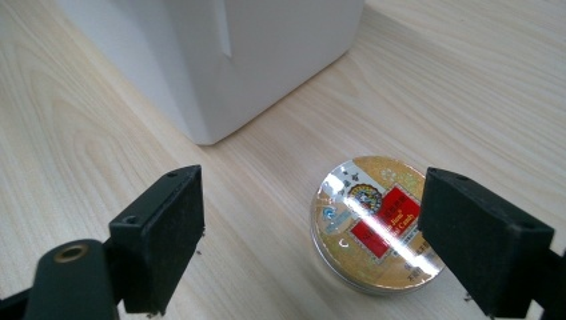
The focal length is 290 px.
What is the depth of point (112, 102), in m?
0.210
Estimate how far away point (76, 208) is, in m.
0.167
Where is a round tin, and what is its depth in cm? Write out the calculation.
Position in the image: (375, 251)
Edge pixels: (356, 158), (388, 294)
Size in pixels = √((388 - 356)² + (294 - 158)²) = 140 px
Actual size ≈ 6.9 cm
Distance = focal length × actual size / size in pixels = 290 × 6.9 / 140 = 14.3 cm
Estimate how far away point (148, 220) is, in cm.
6.5
